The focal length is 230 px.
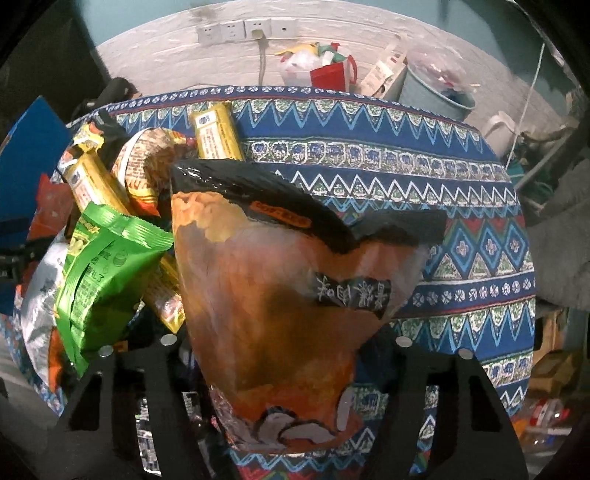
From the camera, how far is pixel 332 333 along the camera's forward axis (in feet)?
0.211

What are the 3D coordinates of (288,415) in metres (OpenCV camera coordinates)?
(0.001, 0.064, 0.064)

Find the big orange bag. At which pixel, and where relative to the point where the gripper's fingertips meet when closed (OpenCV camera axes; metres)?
(280,295), offset (-0.003, -0.022, -0.070)

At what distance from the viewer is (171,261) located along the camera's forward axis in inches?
5.17

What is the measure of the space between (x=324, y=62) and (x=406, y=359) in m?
0.650

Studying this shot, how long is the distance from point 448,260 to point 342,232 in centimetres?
15.5

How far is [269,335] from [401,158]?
0.201m

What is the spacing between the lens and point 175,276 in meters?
0.128

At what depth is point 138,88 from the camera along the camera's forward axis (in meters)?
0.684

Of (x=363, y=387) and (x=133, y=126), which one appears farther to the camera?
(x=133, y=126)

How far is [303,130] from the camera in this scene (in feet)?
0.649

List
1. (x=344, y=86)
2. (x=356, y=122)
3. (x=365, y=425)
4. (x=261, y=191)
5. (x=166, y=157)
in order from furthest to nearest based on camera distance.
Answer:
(x=344, y=86) → (x=356, y=122) → (x=166, y=157) → (x=365, y=425) → (x=261, y=191)

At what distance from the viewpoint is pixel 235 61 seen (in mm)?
613

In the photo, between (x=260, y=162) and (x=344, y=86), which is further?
(x=344, y=86)

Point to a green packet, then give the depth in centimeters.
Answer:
(103, 273), 8.2 centimeters

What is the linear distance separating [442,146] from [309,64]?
0.432 metres

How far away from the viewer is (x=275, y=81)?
68.8cm

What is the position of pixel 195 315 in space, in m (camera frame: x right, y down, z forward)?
(-0.027, 0.023, 0.062)

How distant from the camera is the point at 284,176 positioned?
0.624 feet
